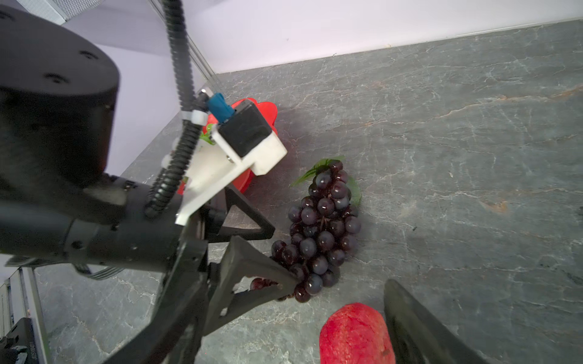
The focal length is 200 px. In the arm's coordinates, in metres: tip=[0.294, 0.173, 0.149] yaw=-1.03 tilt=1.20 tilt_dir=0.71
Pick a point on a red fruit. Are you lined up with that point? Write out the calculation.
Red fruit: at (355, 340)
Where the gripper would land if lowered vertically: (337, 317)
Gap right in the image ~ 0.011 m
Gap up in the image ~ -0.014 m
Image right, in the arm's axes = (cos(yaw), sin(yaw)) = (cos(-1.03), sin(-1.03)) = (0.515, -0.857)
Image up, in the arm's axes = (-sin(yaw), cos(yaw)) = (0.857, 0.515)
Move = gap right * image right + gap up * image up = 0.011 * (0.515, -0.857) + (-0.014) * (0.857, 0.515) = (-0.006, -0.017) m
New position = tip + move = (0.294, 0.173) + (-0.006, -0.017) = (0.288, 0.156) m
Length of the move = sqrt((-0.006)**2 + (-0.017)**2) = 0.018 m
Lined up (within 0.02 m)? 0.018 < 0.02, so yes
